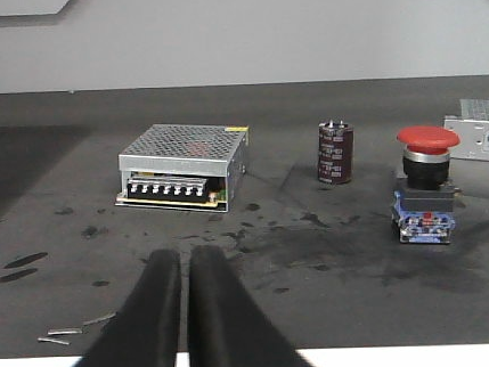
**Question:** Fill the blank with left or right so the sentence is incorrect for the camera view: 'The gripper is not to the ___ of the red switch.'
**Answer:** Left

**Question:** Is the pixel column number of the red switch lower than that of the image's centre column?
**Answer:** No

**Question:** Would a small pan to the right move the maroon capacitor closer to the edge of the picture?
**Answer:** No

